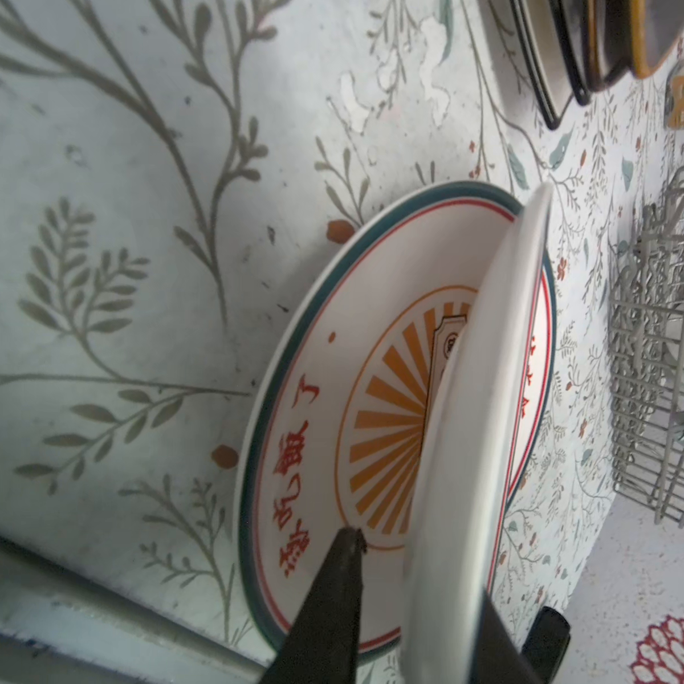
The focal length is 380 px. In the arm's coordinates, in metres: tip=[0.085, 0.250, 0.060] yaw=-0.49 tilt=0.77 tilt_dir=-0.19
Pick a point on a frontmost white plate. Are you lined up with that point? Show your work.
Frontmost white plate: at (432, 625)
Where the gripper would land if it went straight down: (311, 477)
Error right in the image ≈ -0.017 m (as if seen from straight overhead; perspective puts the point's pixel right of the landing spot)
Error up in the image ≈ 0.016 m (as if seen from straight overhead; perspective puts the point's pixel below the landing spot)
Image right, in the arm's axes = (cos(yaw), sin(yaw)) = (cos(-0.49), sin(-0.49)) = (0.882, -0.471)
Image up, in the arm's axes = (-sin(yaw), cos(yaw)) = (0.471, 0.882)
Move = error right × image right + error up × image up = -0.017 × (0.882, -0.471) + 0.016 × (0.471, 0.882) = (-0.007, 0.022) m
Target = tip + move = (0.085, 0.250) + (-0.007, 0.022) = (0.078, 0.272) m
Distance to move = √((-0.007)² + 0.022²) = 0.023 m
Lined up (within 0.02 m)? 0.023 ≥ 0.02, so no
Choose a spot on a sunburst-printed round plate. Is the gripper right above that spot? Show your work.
Sunburst-printed round plate: at (349, 390)
Where the gripper would land if it went straight down: (311, 477)
Error right in the image ≈ 0.016 m
Error up in the image ≈ 0.022 m
Image right, in the arm's axes = (cos(yaw), sin(yaw)) = (cos(-0.49), sin(-0.49)) = (0.882, -0.471)
Image up, in the arm's axes = (-sin(yaw), cos(yaw)) = (0.471, 0.882)
Move = error right × image right + error up × image up = 0.016 × (0.882, -0.471) + 0.022 × (0.471, 0.882) = (0.024, 0.012) m
Target = tip + move = (0.085, 0.250) + (0.024, 0.012) = (0.109, 0.262) m
Distance to move = √(0.024² + 0.012²) = 0.027 m
Lined up (within 0.02 m)? 0.027 ≥ 0.02, so no
